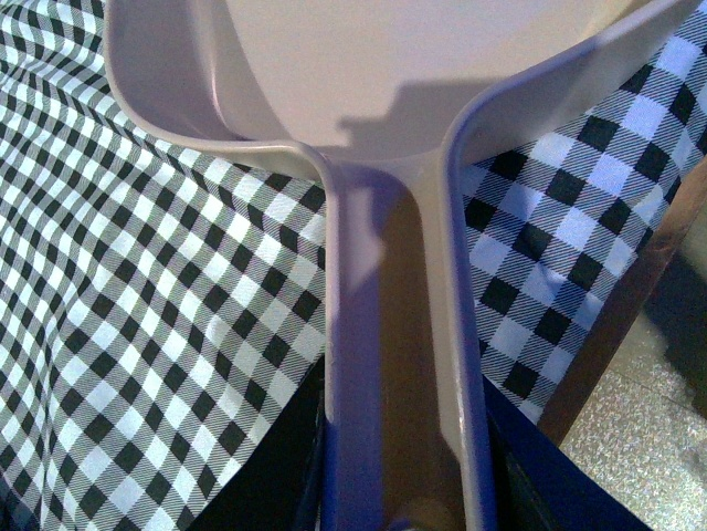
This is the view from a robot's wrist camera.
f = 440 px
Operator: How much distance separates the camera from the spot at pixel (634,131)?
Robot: Approx. 0.139 meters.
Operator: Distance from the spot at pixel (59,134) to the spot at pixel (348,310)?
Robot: Approx. 0.279 meters.
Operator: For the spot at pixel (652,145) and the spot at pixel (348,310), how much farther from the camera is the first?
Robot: Approx. 0.050 meters.
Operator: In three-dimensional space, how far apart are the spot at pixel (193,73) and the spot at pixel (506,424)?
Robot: Approx. 0.195 meters.
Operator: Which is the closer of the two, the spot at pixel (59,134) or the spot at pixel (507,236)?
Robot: The spot at pixel (507,236).
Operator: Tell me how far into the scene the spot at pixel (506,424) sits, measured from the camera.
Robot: Approx. 0.077 meters.
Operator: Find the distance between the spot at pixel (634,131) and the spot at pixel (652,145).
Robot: Approx. 0.007 meters.
